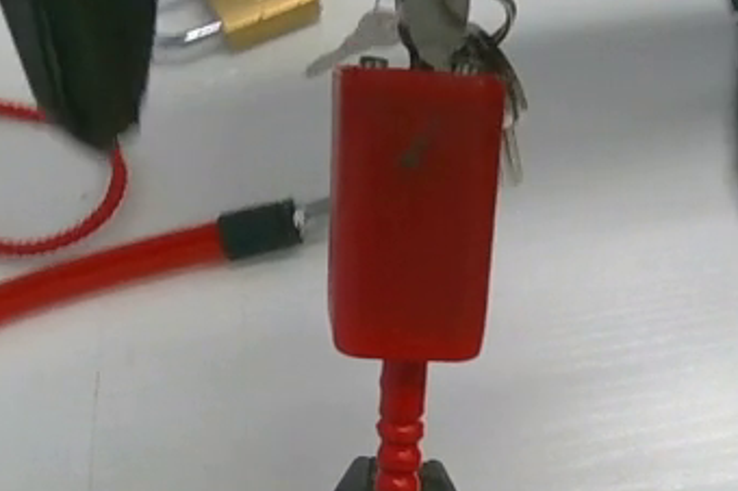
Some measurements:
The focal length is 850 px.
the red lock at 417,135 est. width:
17 millimetres.
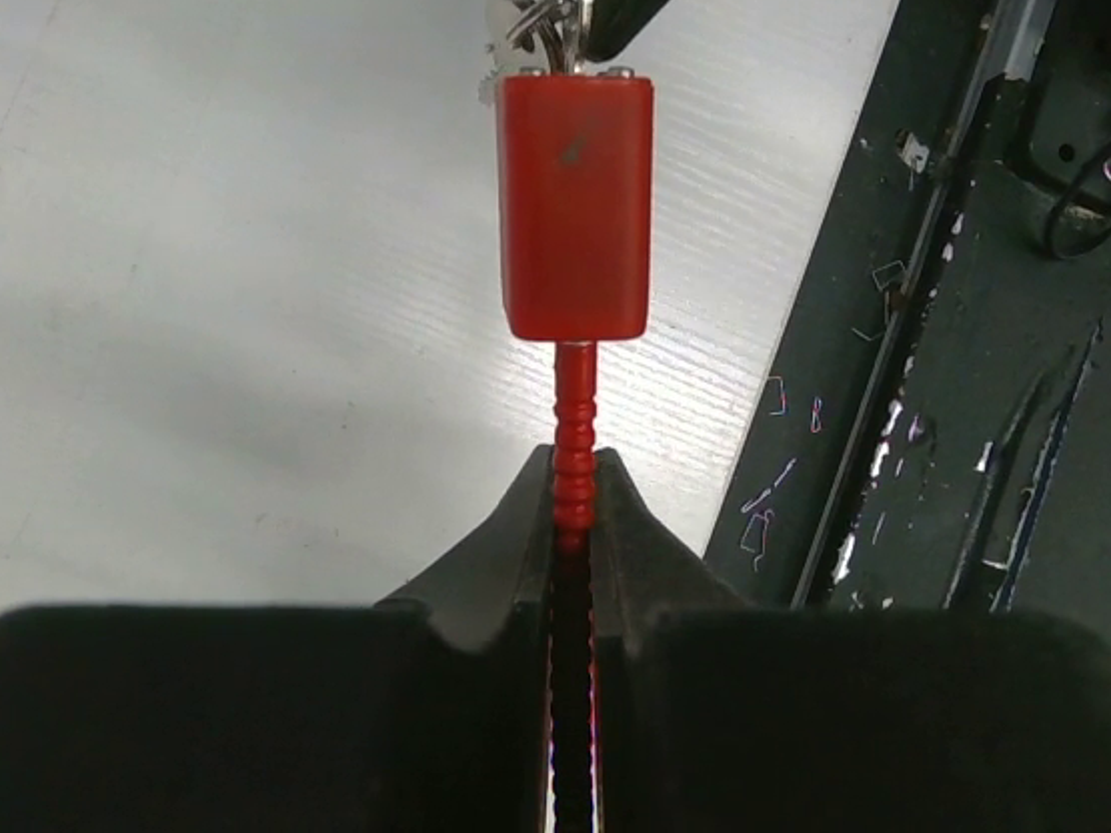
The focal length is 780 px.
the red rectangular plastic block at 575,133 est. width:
17 millimetres.
